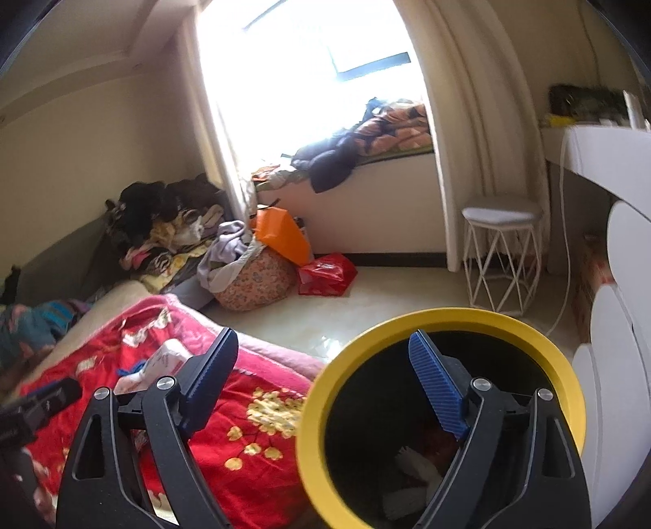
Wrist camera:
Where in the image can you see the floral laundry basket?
(256, 280)
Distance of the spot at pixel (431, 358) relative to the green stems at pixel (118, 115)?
Not in frame.
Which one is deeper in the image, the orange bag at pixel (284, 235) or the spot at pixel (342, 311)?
The orange bag at pixel (284, 235).
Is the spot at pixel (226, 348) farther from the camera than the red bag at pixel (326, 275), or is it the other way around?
The red bag at pixel (326, 275).
